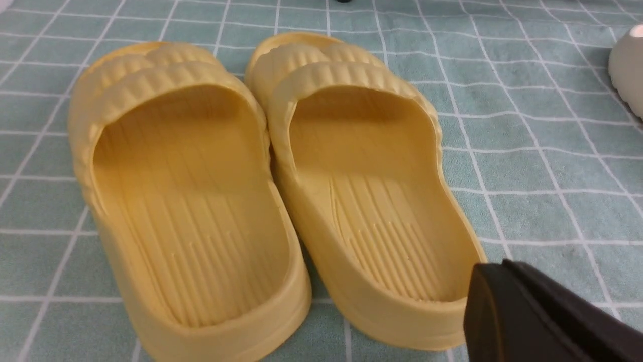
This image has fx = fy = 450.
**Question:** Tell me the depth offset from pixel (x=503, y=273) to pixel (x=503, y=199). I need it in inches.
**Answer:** Around 7.1 in

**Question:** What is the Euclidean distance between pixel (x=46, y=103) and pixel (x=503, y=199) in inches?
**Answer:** Around 12.4 in

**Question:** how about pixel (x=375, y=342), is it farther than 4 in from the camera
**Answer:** Yes

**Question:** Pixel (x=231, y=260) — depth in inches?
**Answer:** Around 8.8 in

